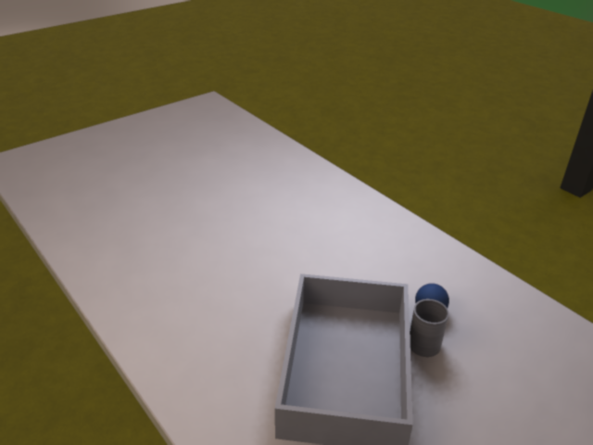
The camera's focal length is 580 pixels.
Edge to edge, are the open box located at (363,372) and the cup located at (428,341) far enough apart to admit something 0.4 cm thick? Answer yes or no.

yes

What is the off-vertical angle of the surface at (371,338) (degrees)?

about 90 deg

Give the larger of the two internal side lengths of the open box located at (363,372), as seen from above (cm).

about 25.4 cm

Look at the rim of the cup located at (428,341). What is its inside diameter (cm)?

about 4.9 cm

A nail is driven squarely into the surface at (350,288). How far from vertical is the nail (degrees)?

about 90 deg

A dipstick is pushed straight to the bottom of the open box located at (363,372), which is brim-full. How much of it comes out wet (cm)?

about 6.0 cm

